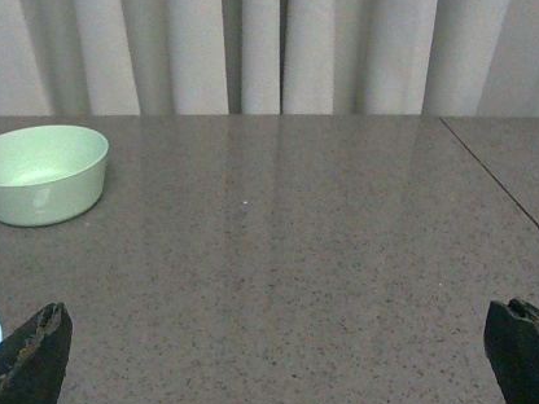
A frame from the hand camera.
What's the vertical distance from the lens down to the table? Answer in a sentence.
The camera is at 8.8 inches.
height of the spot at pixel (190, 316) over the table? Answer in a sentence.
It's 0.0 inches up.
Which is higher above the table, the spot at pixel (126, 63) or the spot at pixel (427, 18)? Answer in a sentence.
It's the spot at pixel (427, 18).
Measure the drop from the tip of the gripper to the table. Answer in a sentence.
The drop is 6.1 inches.
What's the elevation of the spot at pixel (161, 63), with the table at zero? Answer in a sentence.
It's 2.2 inches up.
